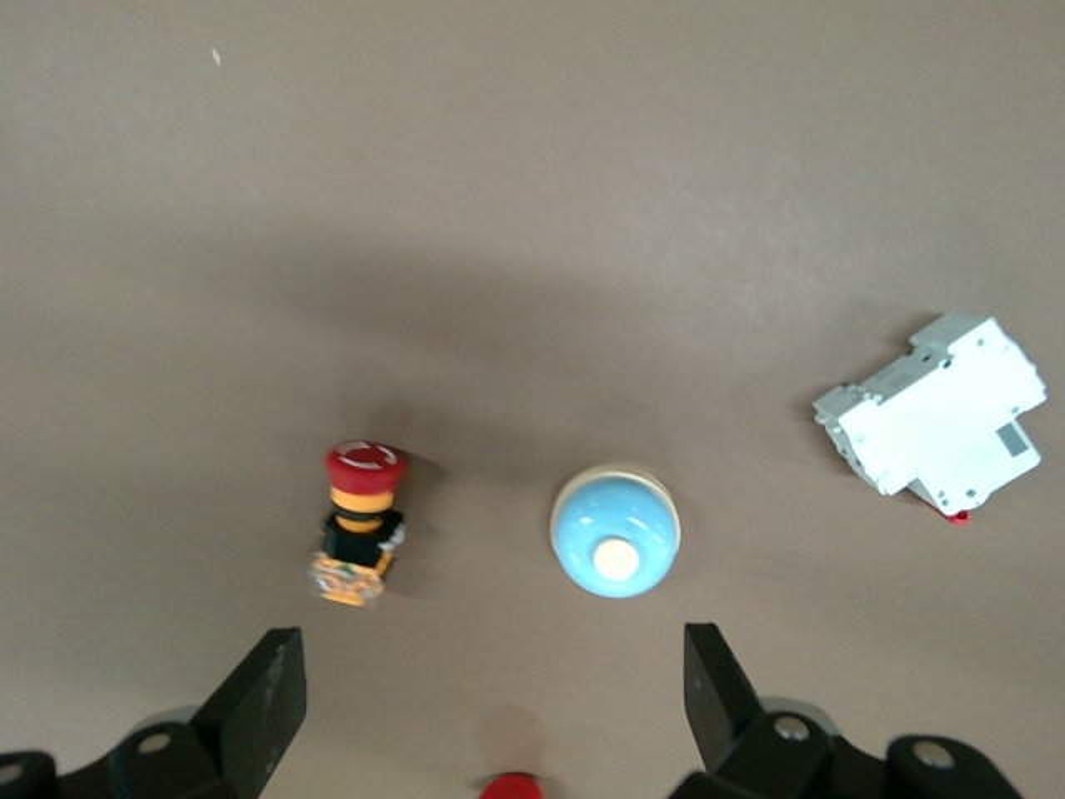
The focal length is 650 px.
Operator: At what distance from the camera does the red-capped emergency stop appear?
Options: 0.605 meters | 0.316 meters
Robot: 0.316 meters
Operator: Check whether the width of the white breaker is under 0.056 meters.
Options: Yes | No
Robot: No
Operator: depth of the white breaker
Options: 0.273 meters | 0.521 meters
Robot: 0.273 meters
